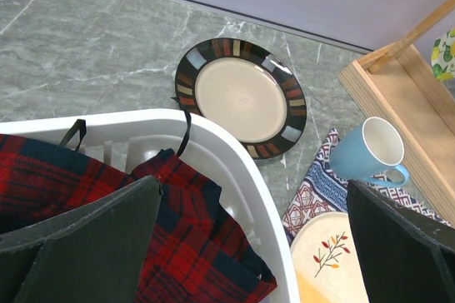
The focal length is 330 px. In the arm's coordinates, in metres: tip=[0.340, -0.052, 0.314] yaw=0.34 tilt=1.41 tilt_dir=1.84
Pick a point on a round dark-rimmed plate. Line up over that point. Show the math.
Round dark-rimmed plate: at (232, 82)
Spot straight below the gripper: (184, 246)
Offset right in the image ≈ 0.069 m
Offset up in the image ≈ 0.302 m
Image right, in the arm's axes = (cos(yaw), sin(yaw)) = (cos(0.34), sin(0.34)) = (0.943, 0.333)
Image up, in the arm's axes = (-sin(yaw), cos(yaw)) = (-0.333, 0.943)
Move = offset right × image right + offset up × image up = 0.069 × (0.943, 0.333) + 0.302 × (-0.333, 0.943) = (-0.035, 0.308) m
Target = tip + move = (0.340, -0.052) + (-0.035, 0.308) = (0.305, 0.256) m
Length of the move = √((-0.035)² + 0.308²) = 0.310 m
Already lined up (within 0.02 m)? 0.310 ≥ 0.02, so no
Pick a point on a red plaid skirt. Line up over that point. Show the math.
Red plaid skirt: at (204, 277)
Spot straight below the gripper: (184, 246)
Offset right in the image ≈ 0.020 m
Offset up in the image ≈ -0.022 m
Image right, in the arm's axes = (cos(yaw), sin(yaw)) = (cos(0.34), sin(0.34)) = (0.943, 0.333)
Image up, in the arm's axes = (-sin(yaw), cos(yaw)) = (-0.333, 0.943)
Move = offset right × image right + offset up × image up = 0.020 × (0.943, 0.333) + (-0.022) × (-0.333, 0.943) = (0.026, -0.014) m
Target = tip + move = (0.340, -0.052) + (0.026, -0.014) = (0.366, -0.066) m
Length of the move = √(0.026² + (-0.014)²) = 0.030 m
Already lined up (within 0.02 m)? 0.030 ≥ 0.02, so no
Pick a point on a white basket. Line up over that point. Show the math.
White basket: at (148, 131)
Spot straight below the gripper: (184, 246)
Offset right in the image ≈ -0.044 m
Offset up in the image ≈ 0.103 m
Image right, in the arm's axes = (cos(yaw), sin(yaw)) = (cos(0.34), sin(0.34)) = (0.943, 0.333)
Image up, in the arm's axes = (-sin(yaw), cos(yaw)) = (-0.333, 0.943)
Move = offset right × image right + offset up × image up = -0.044 × (0.943, 0.333) + 0.103 × (-0.333, 0.943) = (-0.076, 0.082) m
Target = tip + move = (0.340, -0.052) + (-0.076, 0.082) = (0.264, 0.030) m
Length of the move = √((-0.076)² + 0.082²) = 0.112 m
Already lined up (within 0.02 m)? 0.112 ≥ 0.02, so no
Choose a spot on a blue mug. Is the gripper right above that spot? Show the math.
Blue mug: at (358, 149)
Spot straight below the gripper: (184, 246)
Offset right in the image ≈ 0.255 m
Offset up in the image ≈ 0.186 m
Image right, in the arm's axes = (cos(yaw), sin(yaw)) = (cos(0.34), sin(0.34)) = (0.943, 0.333)
Image up, in the arm's axes = (-sin(yaw), cos(yaw)) = (-0.333, 0.943)
Move = offset right × image right + offset up × image up = 0.255 × (0.943, 0.333) + 0.186 × (-0.333, 0.943) = (0.179, 0.260) m
Target = tip + move = (0.340, -0.052) + (0.179, 0.260) = (0.519, 0.208) m
Length of the move = √(0.179² + 0.260²) = 0.316 m
Lined up (within 0.02 m)? 0.316 ≥ 0.02, so no
